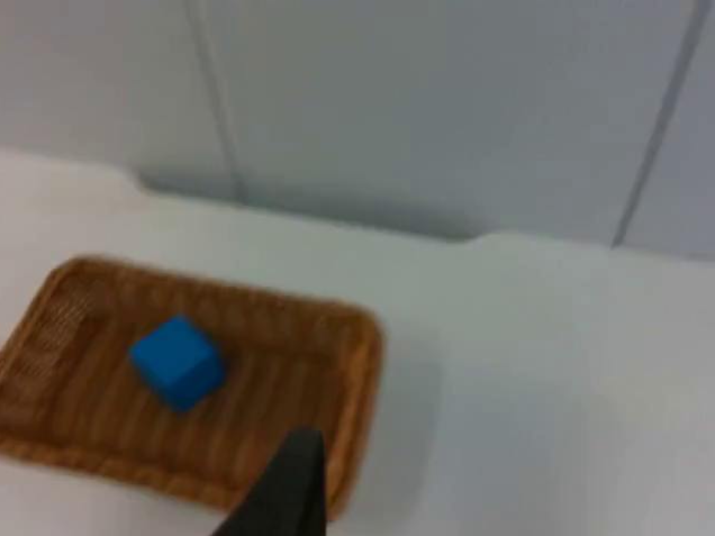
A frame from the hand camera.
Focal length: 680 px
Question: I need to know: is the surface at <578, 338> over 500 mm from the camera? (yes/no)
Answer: Yes.

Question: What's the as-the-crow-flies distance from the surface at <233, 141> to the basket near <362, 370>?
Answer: 310 mm.

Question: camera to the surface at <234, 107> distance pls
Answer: 681 mm.

